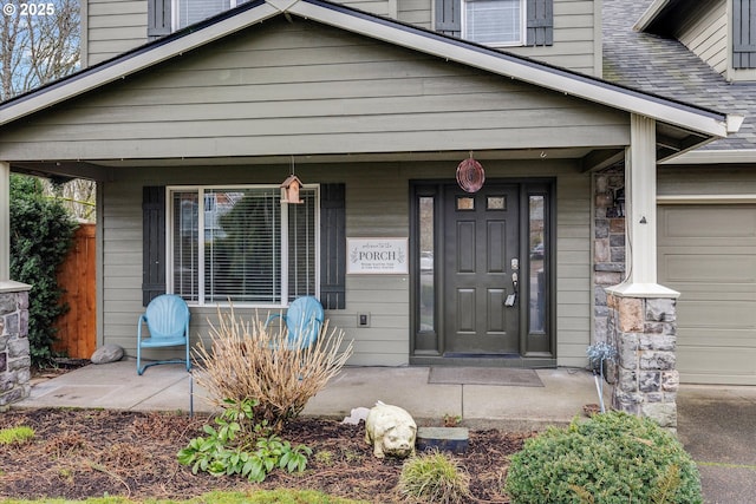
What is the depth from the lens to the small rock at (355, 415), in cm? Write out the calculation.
Edges: (341, 422), (369, 409)
Real size parallel to the image plane: about 23.3 cm
Size in the image = sqrt((369 - 341)^2 + (422 - 409)^2) = 31 px
Focal length: about 500 px
Distance from the camera = focal length * real size / size in the image = 500 * 23.3 / 31 = 375.8 cm
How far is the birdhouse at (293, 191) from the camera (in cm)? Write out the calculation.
Edges: (292, 174), (292, 204)
Real size parallel to the image plane: about 26.2 cm
Size in the image = 204 - 174 = 30 px
Distance from the camera = focal length * real size / size in the image = 500 * 26.2 / 30 = 436.7 cm
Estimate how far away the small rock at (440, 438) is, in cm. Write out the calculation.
Edges: (416, 439), (469, 440)
Real size parallel to the image plane: about 34.4 cm
Size in the image = sqrt((469 - 416)^2 + (440 - 439)^2) = 53 px
Distance from the camera = focal length * real size / size in the image = 500 * 34.4 / 53 = 324.5 cm
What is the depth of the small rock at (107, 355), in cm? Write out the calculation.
Edges: (90, 359), (125, 353)
Real size parallel to the image plane: about 39.1 cm
Size in the image = sqrt((125 - 90)^2 + (359 - 353)^2) = 36 px
Distance from the camera = focal length * real size / size in the image = 500 * 39.1 / 36 = 543.1 cm
